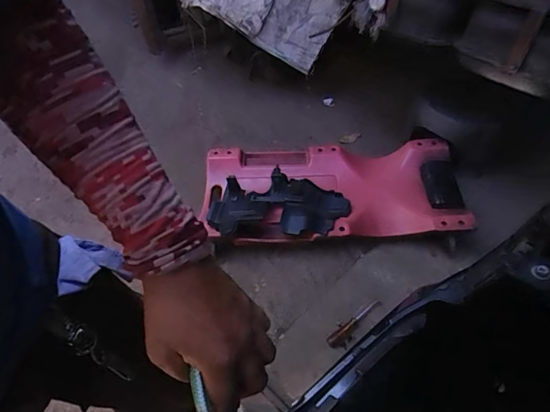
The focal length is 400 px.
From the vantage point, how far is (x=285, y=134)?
1.80m

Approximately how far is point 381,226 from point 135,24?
1934mm

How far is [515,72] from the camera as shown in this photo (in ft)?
3.82

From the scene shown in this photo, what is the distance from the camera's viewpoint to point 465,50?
1.30m

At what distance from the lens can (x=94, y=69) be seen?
280mm

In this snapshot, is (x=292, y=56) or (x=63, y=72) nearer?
(x=63, y=72)

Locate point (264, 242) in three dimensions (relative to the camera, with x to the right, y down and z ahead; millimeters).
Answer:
(-36, 122, 1323)

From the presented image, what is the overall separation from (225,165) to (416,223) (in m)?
0.75

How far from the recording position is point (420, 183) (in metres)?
1.41

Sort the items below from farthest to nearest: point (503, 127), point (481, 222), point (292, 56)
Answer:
point (292, 56) > point (503, 127) > point (481, 222)

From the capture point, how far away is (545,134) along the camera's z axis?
1271mm

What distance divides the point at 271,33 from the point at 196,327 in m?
1.73

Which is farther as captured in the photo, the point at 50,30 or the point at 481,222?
the point at 481,222

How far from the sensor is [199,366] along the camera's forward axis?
0.972 feet

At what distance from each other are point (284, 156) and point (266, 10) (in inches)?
25.45

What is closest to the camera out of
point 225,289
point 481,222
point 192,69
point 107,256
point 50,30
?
point 50,30

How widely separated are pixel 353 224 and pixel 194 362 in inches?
44.76

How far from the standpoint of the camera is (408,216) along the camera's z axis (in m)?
1.34

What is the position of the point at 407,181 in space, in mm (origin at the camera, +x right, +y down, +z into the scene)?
(470, -88, 1404)

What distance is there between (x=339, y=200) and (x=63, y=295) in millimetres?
1082

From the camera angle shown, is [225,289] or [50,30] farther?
[225,289]

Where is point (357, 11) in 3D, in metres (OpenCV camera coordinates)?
(0.281, -0.666, 1.352)

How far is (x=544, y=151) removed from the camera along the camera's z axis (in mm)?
1290
